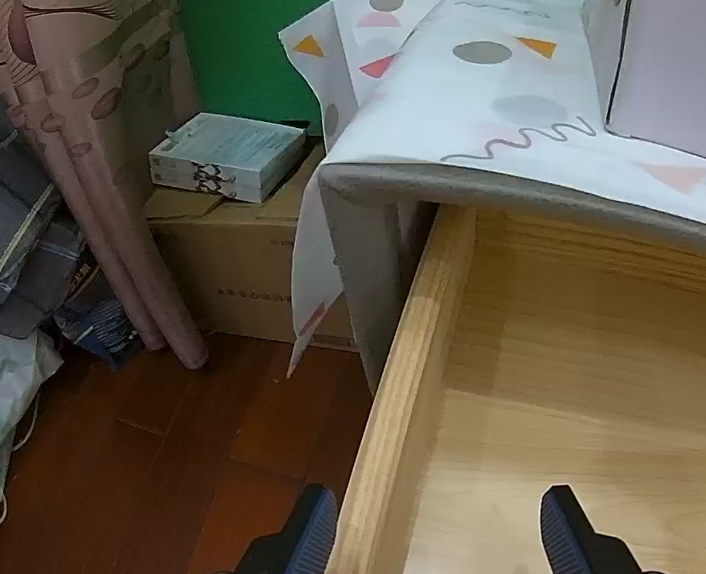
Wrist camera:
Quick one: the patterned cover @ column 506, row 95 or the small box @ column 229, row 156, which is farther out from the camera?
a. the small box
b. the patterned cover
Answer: a
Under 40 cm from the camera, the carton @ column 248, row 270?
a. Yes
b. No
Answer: b
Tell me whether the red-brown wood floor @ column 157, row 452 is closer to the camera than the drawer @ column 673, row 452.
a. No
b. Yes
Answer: a
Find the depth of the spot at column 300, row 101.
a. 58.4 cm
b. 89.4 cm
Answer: a
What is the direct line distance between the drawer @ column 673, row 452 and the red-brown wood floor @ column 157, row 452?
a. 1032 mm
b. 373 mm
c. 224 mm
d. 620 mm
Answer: d
